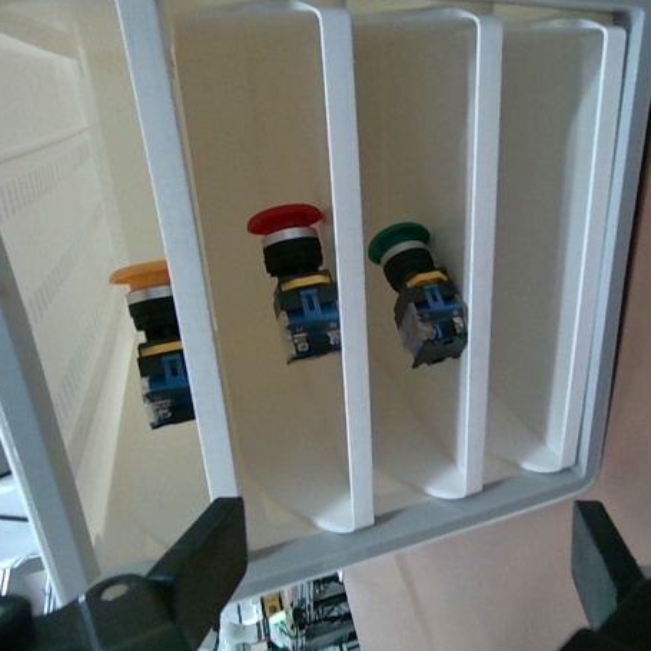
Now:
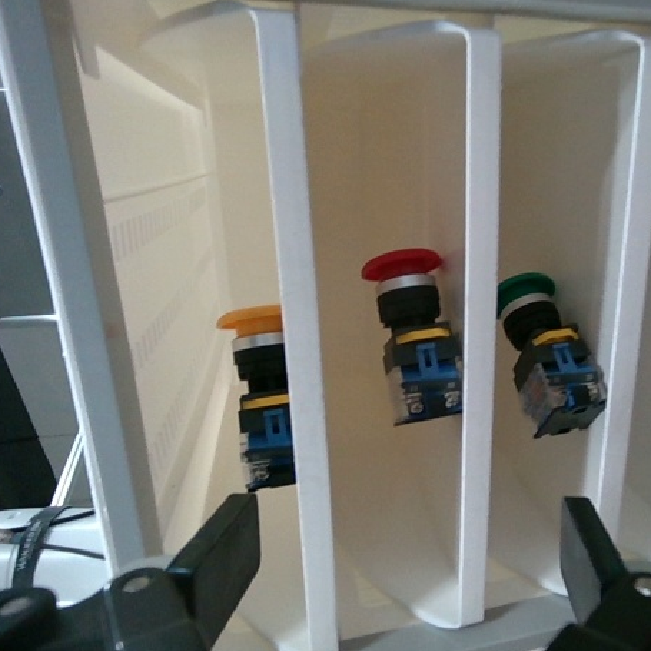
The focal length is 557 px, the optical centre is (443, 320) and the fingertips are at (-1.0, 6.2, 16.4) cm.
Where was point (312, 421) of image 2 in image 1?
[205, 363]
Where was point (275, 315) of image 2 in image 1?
[164, 270]
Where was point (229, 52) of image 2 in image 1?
[95, 15]
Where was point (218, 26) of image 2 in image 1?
out of view
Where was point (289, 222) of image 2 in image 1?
[166, 185]
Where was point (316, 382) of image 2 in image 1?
[206, 328]
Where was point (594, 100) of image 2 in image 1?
[449, 67]
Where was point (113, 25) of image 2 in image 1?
out of view
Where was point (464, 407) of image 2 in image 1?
[342, 343]
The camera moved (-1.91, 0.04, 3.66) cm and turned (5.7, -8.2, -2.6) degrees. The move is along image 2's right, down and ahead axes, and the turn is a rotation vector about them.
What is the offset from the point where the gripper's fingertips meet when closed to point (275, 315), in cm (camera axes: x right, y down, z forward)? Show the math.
Same point in image 1: (164, 270)
Lens distortion: small, but the point shifts too little to triangulate reliably
Depth ≈ 24.4 cm
Right of the camera = (x - centre x) · depth / focal length = (275 - 443) · 24.4 / 557 = -7.4 cm
Down from the camera = (y - centre y) · depth / focal length = (315 - 320) · 24.4 / 557 = -0.2 cm
From the fingertips = (right, down, depth) - fingertips = (-7.4, -0.2, 24.4) - (-1.0, 6.2, 16.4) = (-6.4, -6.4, 8.0) cm
Between the fingers? no
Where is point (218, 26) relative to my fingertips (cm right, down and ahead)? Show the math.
Same point in image 1: out of view, so can't triangulate
Depth ≈ 17.2 cm
Right of the camera ≈ -7.1 cm
Down from the camera ≈ -9.2 cm
From the fingertips = (right, down, depth) - fingertips = (-7.1, -9.2, 17.2) - (-1.0, 6.2, 16.4) = (-6.1, -15.4, 0.8) cm
Between the fingers? no
